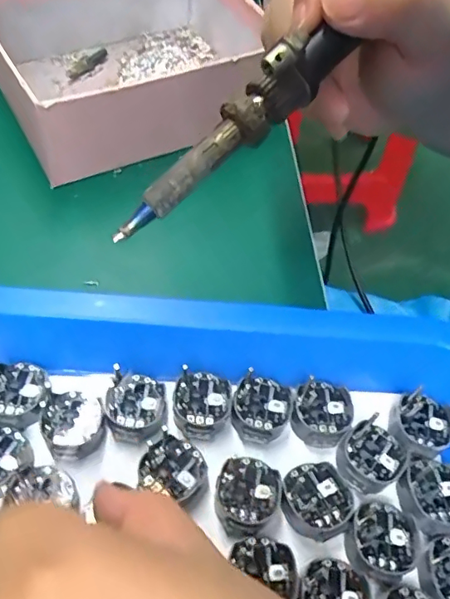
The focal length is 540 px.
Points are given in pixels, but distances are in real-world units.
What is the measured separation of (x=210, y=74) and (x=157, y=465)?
21.3cm

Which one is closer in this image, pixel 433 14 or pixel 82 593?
pixel 82 593

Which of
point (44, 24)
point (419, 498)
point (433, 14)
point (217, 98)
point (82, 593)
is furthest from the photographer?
point (44, 24)

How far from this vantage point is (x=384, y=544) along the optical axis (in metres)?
0.21

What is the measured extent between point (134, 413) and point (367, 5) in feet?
0.59

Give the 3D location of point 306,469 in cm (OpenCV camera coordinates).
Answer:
(3.3, 7.0, 22.5)

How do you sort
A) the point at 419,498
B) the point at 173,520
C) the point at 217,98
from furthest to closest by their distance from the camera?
the point at 217,98 → the point at 419,498 → the point at 173,520

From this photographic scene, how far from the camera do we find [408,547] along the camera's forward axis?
0.21 meters

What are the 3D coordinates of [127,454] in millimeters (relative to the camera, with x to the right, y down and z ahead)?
(-41, 66, 227)

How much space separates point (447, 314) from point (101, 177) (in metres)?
0.30

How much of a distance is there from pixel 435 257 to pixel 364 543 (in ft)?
3.53

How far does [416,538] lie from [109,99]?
0.25 meters

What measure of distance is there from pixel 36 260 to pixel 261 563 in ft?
0.64

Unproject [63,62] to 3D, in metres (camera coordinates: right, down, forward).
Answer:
(-0.115, -0.167, 0.381)

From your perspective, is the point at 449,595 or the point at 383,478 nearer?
the point at 449,595

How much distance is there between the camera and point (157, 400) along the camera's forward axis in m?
0.23

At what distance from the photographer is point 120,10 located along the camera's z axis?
1.265ft

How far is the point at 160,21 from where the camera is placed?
410 millimetres

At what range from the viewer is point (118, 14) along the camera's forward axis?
1.267 feet

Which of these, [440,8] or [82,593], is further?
[440,8]

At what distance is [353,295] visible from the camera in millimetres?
497

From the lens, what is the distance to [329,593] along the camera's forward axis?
0.651ft

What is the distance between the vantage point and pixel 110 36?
0.40m
